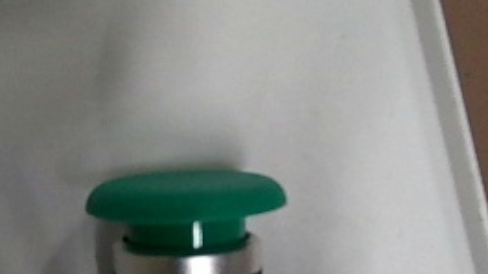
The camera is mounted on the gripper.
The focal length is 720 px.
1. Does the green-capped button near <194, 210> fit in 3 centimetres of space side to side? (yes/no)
Yes
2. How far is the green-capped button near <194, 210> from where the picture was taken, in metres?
0.133 metres
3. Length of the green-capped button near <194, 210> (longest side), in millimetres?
32 millimetres
